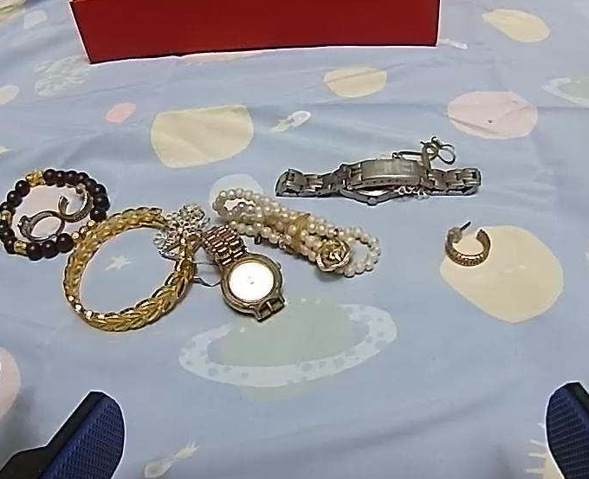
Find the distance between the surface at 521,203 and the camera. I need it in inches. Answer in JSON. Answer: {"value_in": 8.3}
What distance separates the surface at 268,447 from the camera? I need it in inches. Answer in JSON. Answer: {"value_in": 6.1}
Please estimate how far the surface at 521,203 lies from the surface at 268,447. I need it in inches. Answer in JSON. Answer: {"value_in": 5.6}
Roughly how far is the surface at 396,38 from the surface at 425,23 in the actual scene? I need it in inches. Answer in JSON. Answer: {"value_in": 0.8}
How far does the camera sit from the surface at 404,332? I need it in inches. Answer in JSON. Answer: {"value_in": 6.9}
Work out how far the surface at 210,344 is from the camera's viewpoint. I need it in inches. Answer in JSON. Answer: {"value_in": 7.2}
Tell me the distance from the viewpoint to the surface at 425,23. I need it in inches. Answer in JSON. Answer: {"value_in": 11.5}
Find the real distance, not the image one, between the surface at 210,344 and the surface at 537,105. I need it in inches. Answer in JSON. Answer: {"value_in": 8.0}
